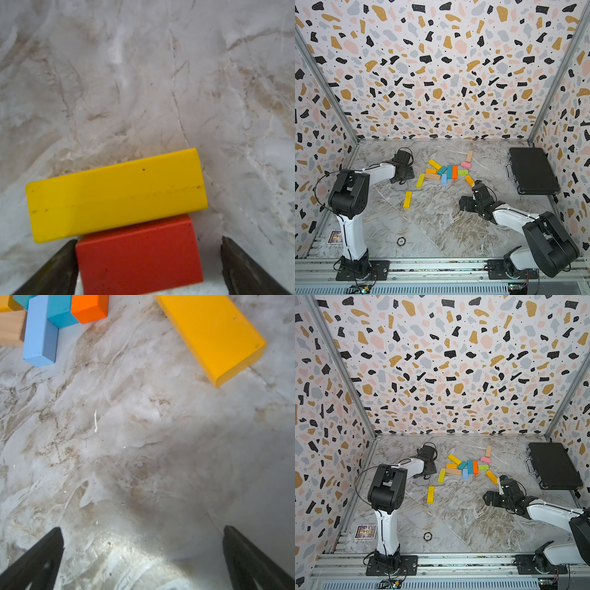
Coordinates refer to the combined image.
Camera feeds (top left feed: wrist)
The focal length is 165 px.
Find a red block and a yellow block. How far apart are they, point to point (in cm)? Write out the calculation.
Red block: at (141, 255), depth ~ 7.7 cm
Yellow block: at (116, 194), depth ~ 8.4 cm
Offset across the image ~ 2.8 cm
Depth offset = 8.4 - 7.7 = 0.7 cm
Distance = sqrt(offset across the image**2 + depth offset**2) = sqrt(2.8**2 + 0.7**2) = 2.9 cm
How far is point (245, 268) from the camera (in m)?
0.070
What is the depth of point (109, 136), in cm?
9.9
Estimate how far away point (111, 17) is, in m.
0.103
